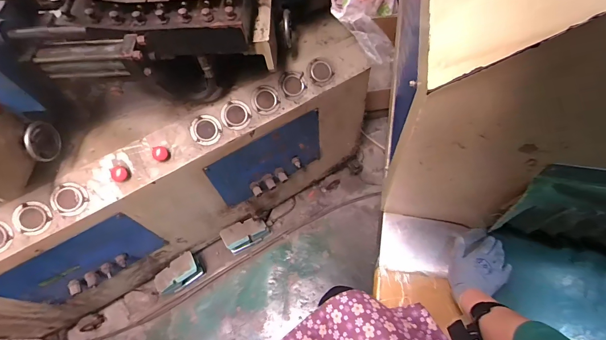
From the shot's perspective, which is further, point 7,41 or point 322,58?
point 322,58

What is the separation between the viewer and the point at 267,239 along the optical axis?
1.51 meters

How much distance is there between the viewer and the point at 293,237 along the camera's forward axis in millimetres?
1525

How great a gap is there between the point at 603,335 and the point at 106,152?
1.28 metres

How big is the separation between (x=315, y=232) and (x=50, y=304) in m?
1.05

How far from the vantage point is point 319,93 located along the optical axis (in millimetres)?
1044

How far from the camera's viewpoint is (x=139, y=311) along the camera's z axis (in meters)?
1.42

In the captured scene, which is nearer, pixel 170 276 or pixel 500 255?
pixel 500 255

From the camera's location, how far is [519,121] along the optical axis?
0.49 meters

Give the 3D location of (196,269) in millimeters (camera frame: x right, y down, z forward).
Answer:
(-446, 420, 1354)

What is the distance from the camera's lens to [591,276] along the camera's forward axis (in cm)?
71.1

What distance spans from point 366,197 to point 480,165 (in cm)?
97.1

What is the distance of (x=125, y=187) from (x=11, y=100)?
0.32 meters

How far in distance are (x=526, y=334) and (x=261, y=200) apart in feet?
3.76

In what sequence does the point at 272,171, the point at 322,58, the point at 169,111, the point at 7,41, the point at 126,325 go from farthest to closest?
the point at 126,325 → the point at 272,171 → the point at 322,58 → the point at 169,111 → the point at 7,41

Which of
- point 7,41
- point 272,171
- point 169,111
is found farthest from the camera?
point 272,171

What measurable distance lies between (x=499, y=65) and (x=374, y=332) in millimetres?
498

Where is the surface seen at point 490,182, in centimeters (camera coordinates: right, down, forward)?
(36.7, 2.4, 63.2)

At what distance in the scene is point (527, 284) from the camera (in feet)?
2.45

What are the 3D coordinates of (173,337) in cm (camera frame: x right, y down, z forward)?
(-54.1, 70.1, 134.6)

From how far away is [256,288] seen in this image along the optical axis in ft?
4.79

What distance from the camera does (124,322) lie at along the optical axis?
1413mm
